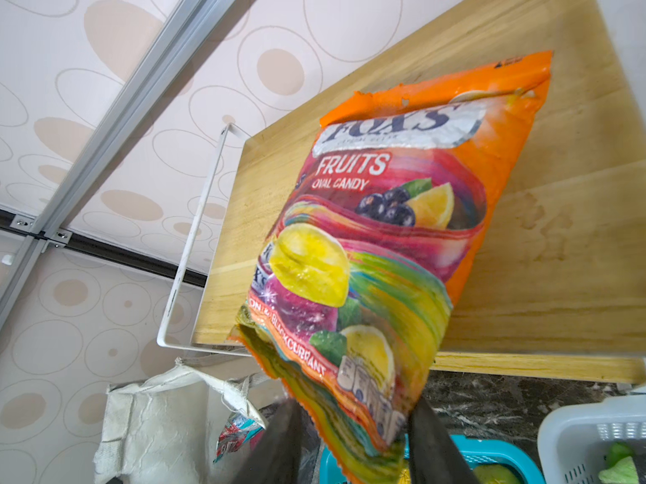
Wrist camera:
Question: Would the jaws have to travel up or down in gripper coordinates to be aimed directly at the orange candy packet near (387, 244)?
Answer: You'd move up.

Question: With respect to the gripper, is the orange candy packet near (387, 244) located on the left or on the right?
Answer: Right, that's it.

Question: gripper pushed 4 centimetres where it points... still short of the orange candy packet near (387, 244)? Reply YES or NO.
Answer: NO

